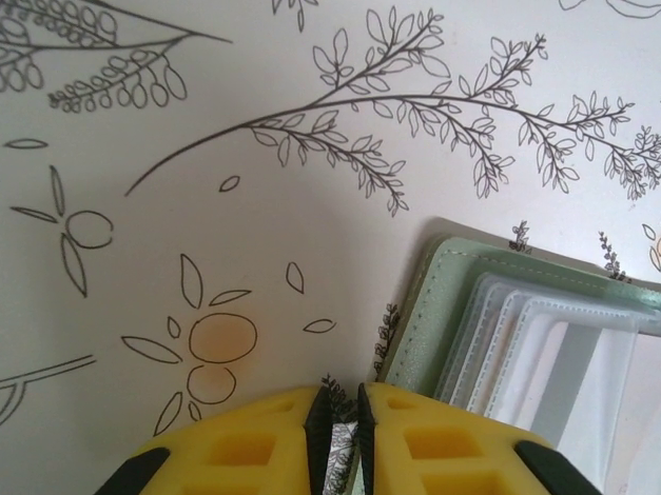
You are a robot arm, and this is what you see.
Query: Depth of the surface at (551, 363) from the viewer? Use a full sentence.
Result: The camera sees the surface at (551, 363) at a depth of 109 mm.
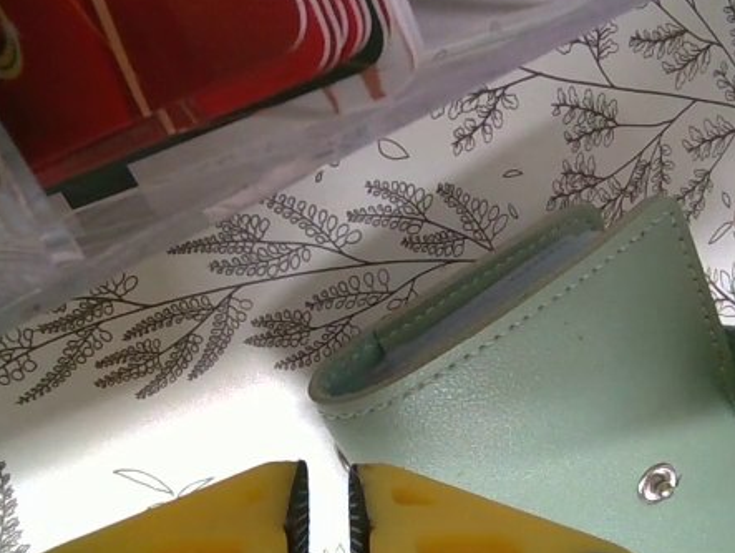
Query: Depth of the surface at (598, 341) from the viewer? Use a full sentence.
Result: The camera sees the surface at (598, 341) at a depth of 117 mm.
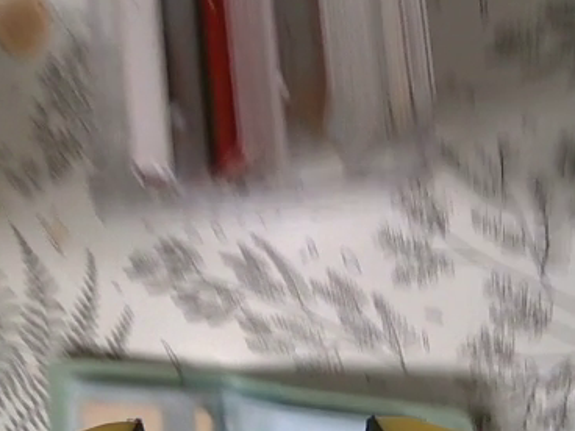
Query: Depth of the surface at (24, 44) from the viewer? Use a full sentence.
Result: The camera sees the surface at (24, 44) at a depth of 245 mm.
